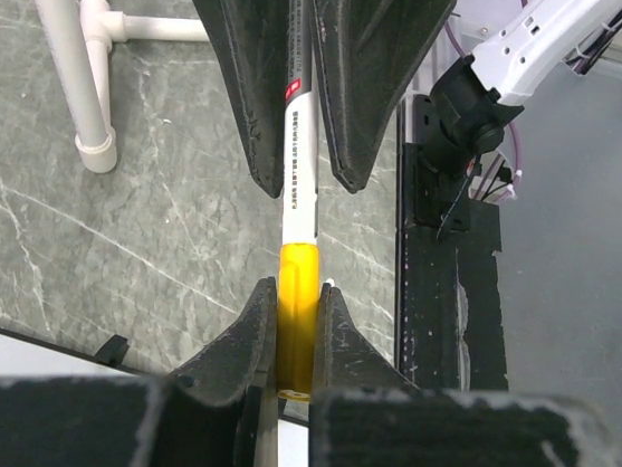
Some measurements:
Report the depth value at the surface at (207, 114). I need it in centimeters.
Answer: 57.6cm
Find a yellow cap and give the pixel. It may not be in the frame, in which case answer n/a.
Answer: (298, 292)
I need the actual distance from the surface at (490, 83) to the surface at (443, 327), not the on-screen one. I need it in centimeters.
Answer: 25.6cm
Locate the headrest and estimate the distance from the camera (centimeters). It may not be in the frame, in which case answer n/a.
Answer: n/a
